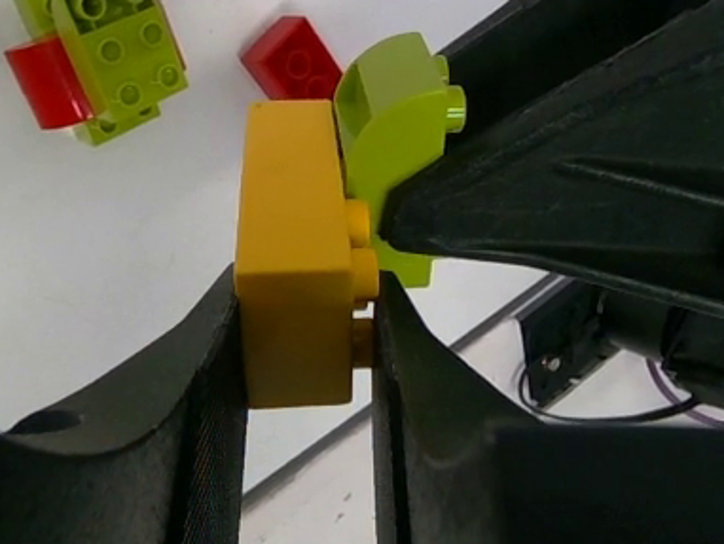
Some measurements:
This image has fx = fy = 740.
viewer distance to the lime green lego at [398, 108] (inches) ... 5.5
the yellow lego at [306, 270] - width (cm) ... 2.3
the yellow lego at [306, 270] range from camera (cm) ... 11.8
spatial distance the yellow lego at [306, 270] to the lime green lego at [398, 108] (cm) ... 3.9
